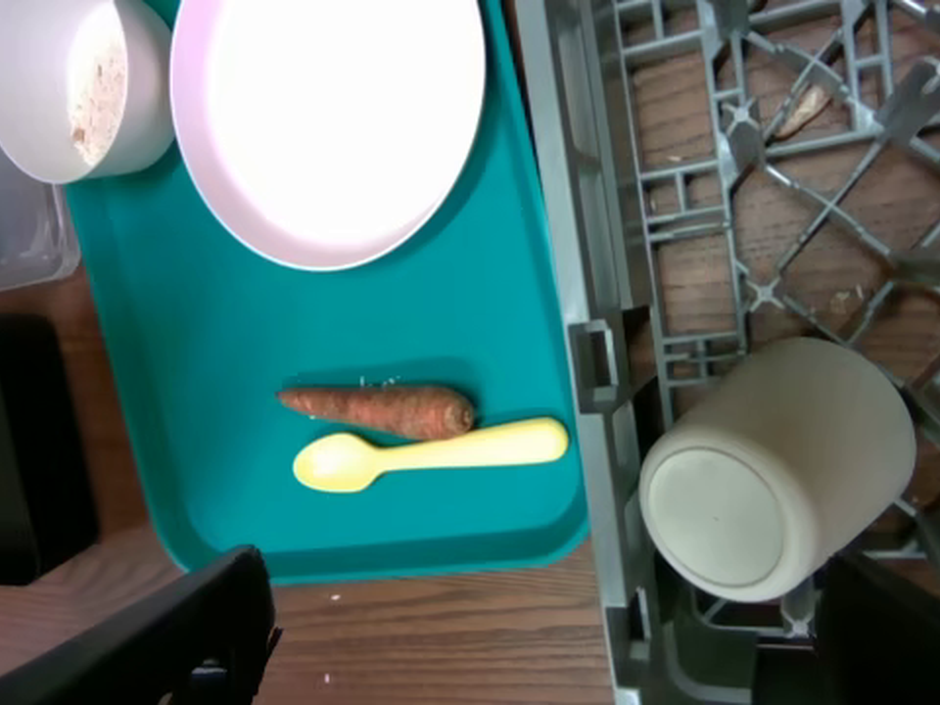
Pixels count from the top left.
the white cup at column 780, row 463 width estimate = 5.7 cm
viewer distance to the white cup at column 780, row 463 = 17.2 cm
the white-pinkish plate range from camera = 32.9 cm
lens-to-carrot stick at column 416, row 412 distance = 31.2 cm
